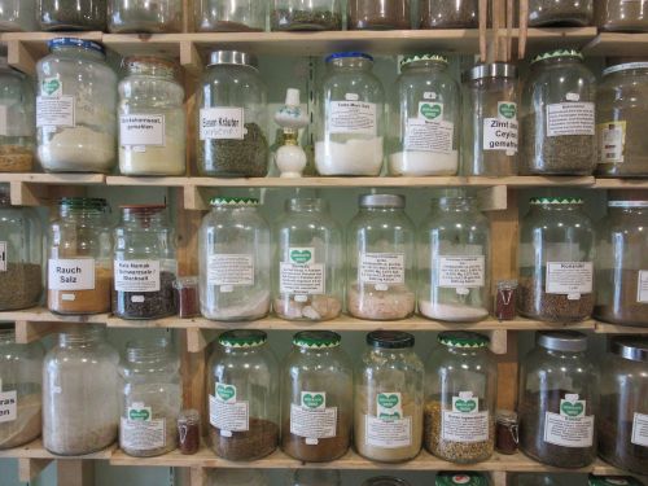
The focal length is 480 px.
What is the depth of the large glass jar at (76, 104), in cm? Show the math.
Edge pixels: (76, 37), (76, 173)
Real span ≈ 34.1 cm
Apparent span = 173 - 37 = 136 px
Depth = focal length × real span / apparent span = 480 × 34.1 / 136 = 120.4 cm
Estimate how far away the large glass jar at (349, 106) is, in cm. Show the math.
Edge pixels: (352, 51), (348, 176)
Real span ≈ 31.5 cm
Apparent span = √((352 - 348)² + (176 - 51)²) = 125 px
Depth = focal length × real span / apparent span = 480 × 31.5 / 125 = 121.0 cm
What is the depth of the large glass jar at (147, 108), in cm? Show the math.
Edge pixels: (152, 56), (151, 176)
Real span ≈ 30.6 cm
Apparent span = √((152 - 151)² + (176 - 56)²) = 120 px
Depth = focal length × real span / apparent span = 480 × 30.6 / 120 = 122.4 cm
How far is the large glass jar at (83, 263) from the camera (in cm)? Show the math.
Edge pixels: (79, 197), (79, 314)
Real span ≈ 30.6 cm
Apparent span = 314 - 197 = 117 px
Depth = focal length × real span / apparent span = 480 × 30.6 / 117 = 125.5 cm
